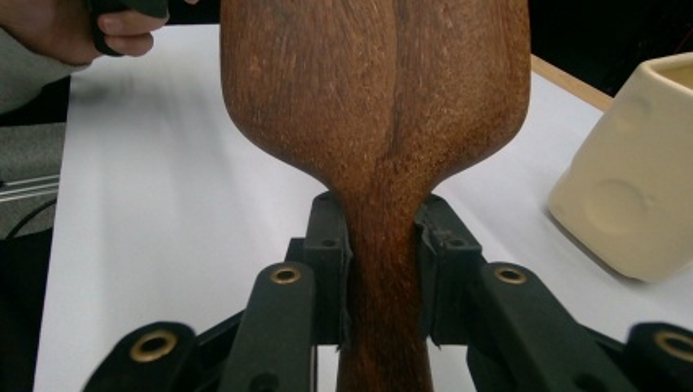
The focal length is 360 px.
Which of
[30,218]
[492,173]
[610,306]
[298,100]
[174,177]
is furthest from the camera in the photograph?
[30,218]

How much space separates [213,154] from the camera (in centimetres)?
26.7

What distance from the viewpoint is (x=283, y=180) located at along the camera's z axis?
255 mm

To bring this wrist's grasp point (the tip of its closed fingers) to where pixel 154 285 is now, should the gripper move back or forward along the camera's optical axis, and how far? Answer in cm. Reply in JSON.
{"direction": "forward", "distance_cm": 7.4}

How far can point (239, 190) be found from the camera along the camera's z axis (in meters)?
0.243

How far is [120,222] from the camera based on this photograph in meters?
0.212

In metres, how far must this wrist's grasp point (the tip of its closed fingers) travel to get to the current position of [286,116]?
0.050

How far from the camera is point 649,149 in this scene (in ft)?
0.599

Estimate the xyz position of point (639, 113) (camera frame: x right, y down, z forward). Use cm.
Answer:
(15.3, -4.3, 18.3)

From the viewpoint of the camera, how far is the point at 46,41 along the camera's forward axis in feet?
0.808

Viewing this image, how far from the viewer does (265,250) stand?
20.9 cm

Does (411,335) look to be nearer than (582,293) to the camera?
Yes

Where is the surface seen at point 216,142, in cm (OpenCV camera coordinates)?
(-10.1, -4.1, 27.6)

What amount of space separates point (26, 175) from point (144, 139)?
50.35 inches

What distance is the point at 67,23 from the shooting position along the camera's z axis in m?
0.245

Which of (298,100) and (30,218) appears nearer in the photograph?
(298,100)

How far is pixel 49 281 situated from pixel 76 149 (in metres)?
0.114

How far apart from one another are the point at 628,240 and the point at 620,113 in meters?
0.073

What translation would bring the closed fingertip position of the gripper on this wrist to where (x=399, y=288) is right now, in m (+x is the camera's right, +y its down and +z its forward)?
(0.002, 0.013, -0.039)

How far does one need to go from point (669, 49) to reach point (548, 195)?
1801mm

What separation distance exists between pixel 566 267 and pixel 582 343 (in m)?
0.204

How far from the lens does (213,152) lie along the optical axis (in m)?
0.268

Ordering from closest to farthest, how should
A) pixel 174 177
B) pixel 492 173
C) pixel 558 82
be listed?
pixel 174 177
pixel 492 173
pixel 558 82

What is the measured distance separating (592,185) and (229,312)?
8.73 inches

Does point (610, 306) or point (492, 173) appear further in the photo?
point (492, 173)

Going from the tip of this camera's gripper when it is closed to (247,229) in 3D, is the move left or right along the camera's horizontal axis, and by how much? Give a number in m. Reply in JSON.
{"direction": "left", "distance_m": 0.069}

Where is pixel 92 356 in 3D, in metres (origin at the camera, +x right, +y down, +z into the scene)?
(-0.114, 0.072, 0.158)
